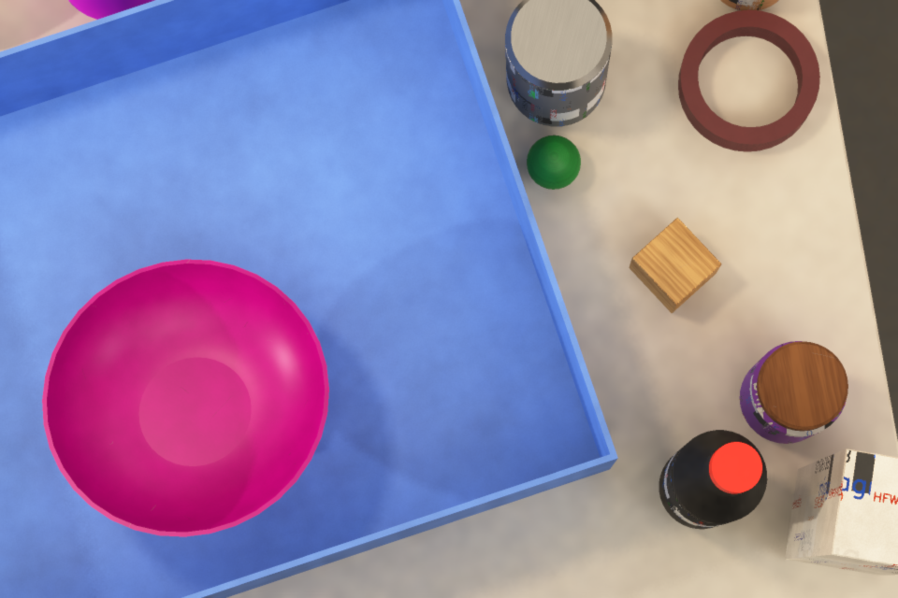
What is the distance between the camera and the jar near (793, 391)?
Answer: ~4.0 ft
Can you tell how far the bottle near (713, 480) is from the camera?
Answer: ~3.6 ft
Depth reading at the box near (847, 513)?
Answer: ~3.6 ft
